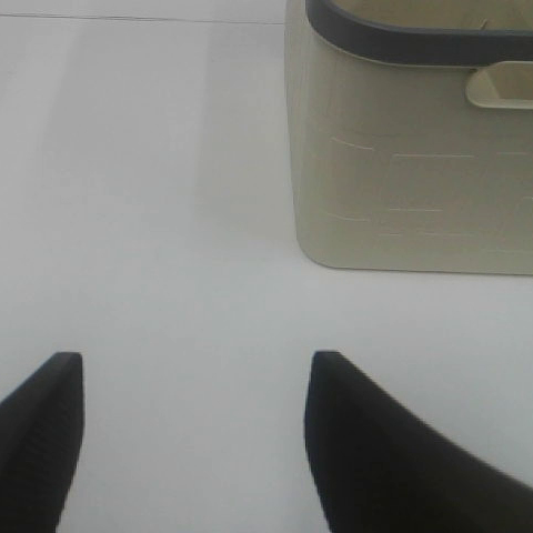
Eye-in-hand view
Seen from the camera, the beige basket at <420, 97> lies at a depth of 29cm.
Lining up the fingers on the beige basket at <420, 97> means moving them 12cm right and 4cm up.
